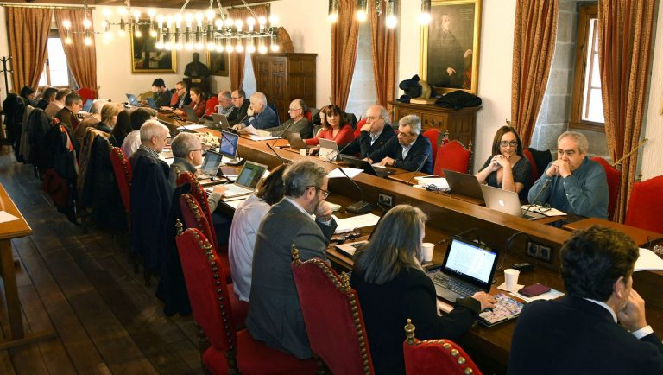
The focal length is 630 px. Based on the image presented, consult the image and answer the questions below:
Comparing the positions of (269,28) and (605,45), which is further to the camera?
(269,28)

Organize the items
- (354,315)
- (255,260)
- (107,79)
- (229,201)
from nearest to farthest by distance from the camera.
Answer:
(354,315) < (255,260) < (229,201) < (107,79)

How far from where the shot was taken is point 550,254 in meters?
2.88

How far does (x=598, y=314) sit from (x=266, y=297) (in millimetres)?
1386

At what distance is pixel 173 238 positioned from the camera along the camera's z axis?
11.5 ft

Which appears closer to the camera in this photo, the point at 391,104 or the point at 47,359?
the point at 47,359

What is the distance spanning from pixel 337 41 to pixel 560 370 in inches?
315

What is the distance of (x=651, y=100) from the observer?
18.0ft

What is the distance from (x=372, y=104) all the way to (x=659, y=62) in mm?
4792

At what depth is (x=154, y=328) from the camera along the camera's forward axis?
397cm

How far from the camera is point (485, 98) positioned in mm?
7051

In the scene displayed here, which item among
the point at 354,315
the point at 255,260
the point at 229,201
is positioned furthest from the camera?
the point at 229,201

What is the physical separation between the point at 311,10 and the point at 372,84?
161cm

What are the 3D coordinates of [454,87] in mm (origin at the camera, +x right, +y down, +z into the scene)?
(1437, -1165, 7395)

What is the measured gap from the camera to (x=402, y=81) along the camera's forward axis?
771 cm

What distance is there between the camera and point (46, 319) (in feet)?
13.5

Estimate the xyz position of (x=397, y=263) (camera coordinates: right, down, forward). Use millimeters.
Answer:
(233, 266, 2229)

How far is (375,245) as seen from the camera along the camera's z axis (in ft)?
7.50

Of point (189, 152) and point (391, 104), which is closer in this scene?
point (189, 152)

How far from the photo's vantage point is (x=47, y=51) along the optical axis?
12.6 meters

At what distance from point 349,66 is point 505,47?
112 inches

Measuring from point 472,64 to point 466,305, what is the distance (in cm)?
521

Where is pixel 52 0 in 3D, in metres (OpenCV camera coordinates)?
(-5.38, -3.60, 12.19)
